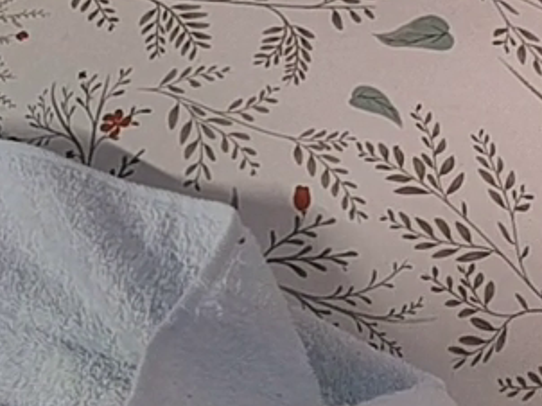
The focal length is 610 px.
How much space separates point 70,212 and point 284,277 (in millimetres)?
80

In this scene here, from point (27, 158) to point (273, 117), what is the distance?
0.096 m

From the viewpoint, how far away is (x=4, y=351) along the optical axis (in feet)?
0.696

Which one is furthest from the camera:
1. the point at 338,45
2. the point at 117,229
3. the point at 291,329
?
the point at 338,45

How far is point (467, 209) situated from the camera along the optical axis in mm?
213

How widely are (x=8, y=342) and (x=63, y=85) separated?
0.116 m

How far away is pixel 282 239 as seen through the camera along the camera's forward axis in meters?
0.218

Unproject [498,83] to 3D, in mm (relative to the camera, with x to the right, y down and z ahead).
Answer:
(91, -47, 231)

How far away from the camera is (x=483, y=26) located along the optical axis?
0.242 meters

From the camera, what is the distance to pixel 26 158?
21.9 centimetres

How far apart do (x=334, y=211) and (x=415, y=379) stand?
6.6cm

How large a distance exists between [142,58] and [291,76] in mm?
66

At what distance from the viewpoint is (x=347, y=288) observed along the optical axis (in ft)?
0.684

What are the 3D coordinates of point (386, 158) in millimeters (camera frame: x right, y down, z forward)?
(43, -16, 225)

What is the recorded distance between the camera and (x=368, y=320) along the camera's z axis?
20.3cm

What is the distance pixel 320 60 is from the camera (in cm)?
24.5

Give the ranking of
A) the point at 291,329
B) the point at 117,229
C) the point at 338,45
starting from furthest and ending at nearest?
the point at 338,45
the point at 117,229
the point at 291,329

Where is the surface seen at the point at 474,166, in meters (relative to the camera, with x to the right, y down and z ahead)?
(0.076, -0.014, 0.219)

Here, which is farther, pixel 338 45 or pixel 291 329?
pixel 338 45

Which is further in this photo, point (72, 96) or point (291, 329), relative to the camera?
point (72, 96)

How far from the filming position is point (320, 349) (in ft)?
0.641

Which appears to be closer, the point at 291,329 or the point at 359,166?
the point at 291,329

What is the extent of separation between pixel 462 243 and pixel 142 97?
0.140 m
